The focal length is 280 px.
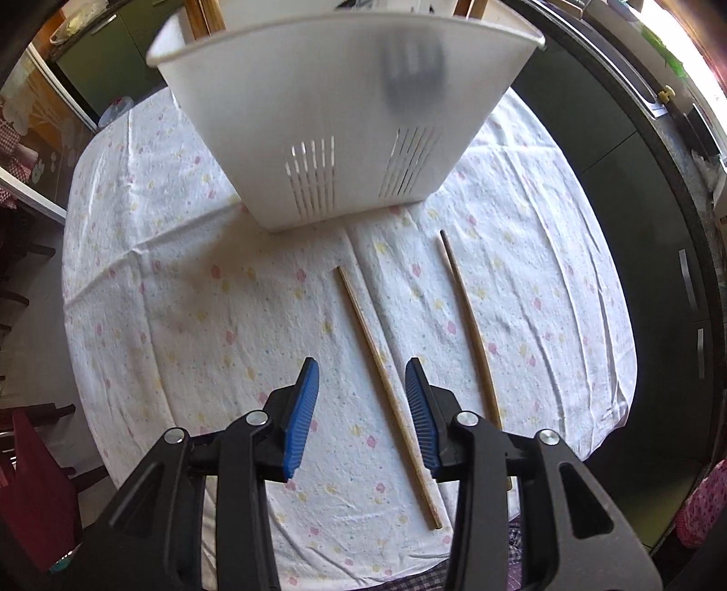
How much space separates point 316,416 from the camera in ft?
0.590

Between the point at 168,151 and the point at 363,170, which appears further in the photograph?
the point at 168,151

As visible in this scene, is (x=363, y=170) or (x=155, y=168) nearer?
(x=363, y=170)

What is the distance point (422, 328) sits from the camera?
0.195 meters

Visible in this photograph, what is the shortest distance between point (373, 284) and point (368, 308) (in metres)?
0.016

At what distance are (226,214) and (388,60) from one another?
0.568 feet

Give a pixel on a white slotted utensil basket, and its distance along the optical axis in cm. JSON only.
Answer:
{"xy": [346, 114], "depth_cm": 9.3}

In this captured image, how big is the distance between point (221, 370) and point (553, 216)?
322 millimetres

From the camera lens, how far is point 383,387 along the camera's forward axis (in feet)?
0.612

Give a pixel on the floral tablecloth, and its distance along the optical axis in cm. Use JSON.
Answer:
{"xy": [182, 296], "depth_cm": 18.4}

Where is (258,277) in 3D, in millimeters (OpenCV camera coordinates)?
(-73, -15, 191)

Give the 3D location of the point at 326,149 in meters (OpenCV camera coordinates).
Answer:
(-0.016, -0.068, 0.114)

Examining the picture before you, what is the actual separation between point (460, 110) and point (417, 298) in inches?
5.09

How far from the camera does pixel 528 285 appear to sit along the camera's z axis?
0.679ft

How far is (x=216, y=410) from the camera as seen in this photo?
0.174 m

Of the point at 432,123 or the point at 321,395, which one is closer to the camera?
the point at 432,123

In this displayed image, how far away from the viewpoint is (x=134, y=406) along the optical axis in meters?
0.165

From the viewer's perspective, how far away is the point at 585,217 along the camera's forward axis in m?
0.225

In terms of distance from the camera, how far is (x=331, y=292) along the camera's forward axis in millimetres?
194
